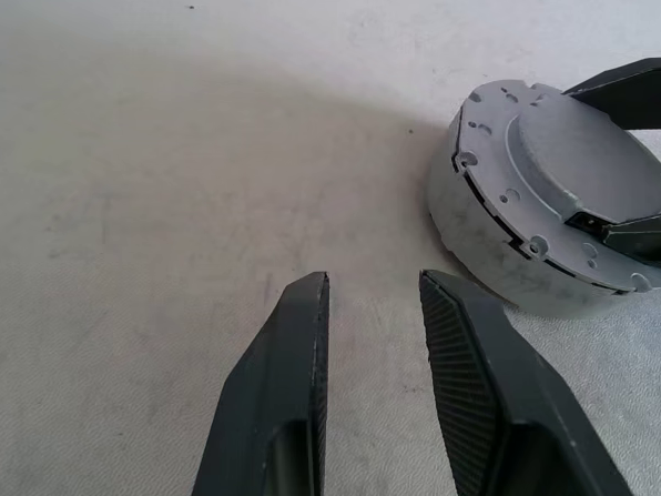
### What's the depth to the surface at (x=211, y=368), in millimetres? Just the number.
123

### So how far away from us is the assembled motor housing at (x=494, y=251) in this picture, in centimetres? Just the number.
14.2

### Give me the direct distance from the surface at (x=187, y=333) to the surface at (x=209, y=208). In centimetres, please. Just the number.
4.7

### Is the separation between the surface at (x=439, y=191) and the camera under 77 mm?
No.

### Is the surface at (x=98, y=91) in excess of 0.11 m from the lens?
Yes.

